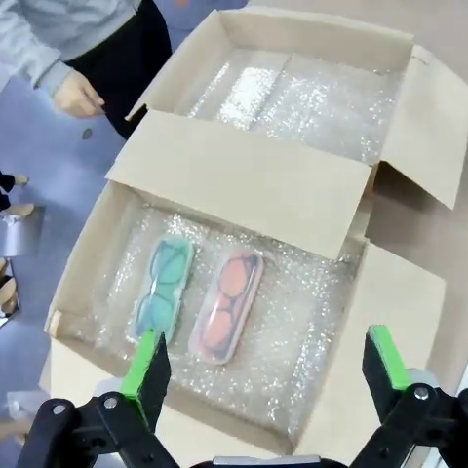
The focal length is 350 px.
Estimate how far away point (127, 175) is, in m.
0.524
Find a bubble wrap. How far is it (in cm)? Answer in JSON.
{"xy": [267, 385], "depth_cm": 44.3}
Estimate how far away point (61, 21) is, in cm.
64.8
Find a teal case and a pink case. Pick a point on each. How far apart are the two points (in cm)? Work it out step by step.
Teal case: pixel (172, 257), depth ≈ 52.2 cm
Pink case: pixel (224, 311), depth ≈ 48.7 cm
Offset in the image plane ≈ 11.0 cm
Depth offset = 52.2 − 48.7 = 3.5 cm
Distance = √(offset in the image plane² + depth offset²) = √(11.0² + 3.5²) = 11.5 cm
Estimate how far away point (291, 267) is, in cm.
48.9
